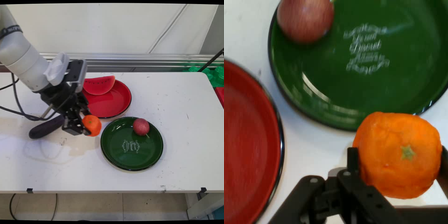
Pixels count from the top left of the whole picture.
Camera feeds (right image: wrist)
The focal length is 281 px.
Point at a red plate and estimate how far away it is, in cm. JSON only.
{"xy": [232, 149], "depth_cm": 35.0}
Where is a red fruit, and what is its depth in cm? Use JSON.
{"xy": [305, 19], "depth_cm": 31.7}
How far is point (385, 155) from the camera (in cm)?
15.5
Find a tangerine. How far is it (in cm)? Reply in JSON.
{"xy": [399, 155], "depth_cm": 15.4}
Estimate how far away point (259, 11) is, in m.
0.39
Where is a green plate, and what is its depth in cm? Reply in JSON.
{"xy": [413, 84], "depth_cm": 34.5}
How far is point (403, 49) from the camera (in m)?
0.35
